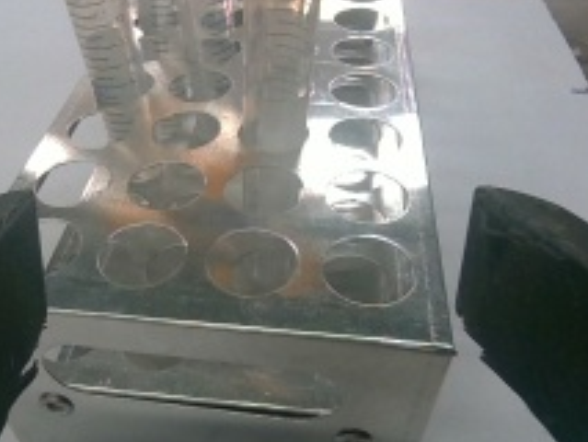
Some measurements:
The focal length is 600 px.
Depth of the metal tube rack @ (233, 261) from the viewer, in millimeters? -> 127 millimeters
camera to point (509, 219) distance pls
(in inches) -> 3.7 inches
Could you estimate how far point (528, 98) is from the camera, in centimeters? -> 32.6 centimeters
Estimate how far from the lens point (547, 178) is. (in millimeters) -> 278 millimeters
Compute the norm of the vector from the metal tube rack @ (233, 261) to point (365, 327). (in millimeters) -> 31 millimeters
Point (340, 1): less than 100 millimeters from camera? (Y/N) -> N
